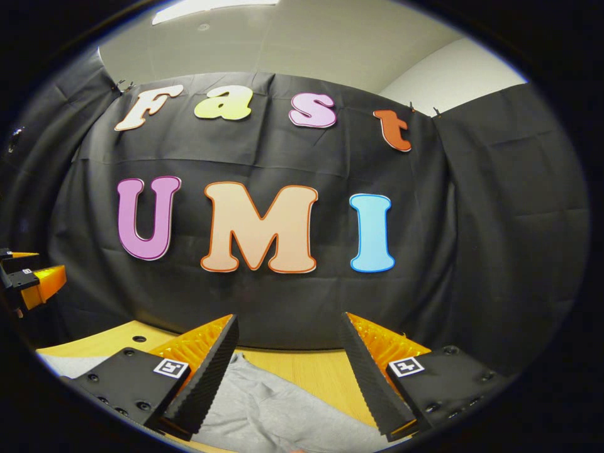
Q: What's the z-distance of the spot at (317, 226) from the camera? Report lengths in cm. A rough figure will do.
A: around 67 cm
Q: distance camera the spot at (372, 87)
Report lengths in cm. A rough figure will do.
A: around 218 cm
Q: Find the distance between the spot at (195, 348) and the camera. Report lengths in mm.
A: around 80 mm
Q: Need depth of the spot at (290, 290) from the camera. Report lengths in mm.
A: around 613 mm
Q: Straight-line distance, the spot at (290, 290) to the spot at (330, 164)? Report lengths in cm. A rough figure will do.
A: around 53 cm
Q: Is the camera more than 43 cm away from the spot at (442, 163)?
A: yep
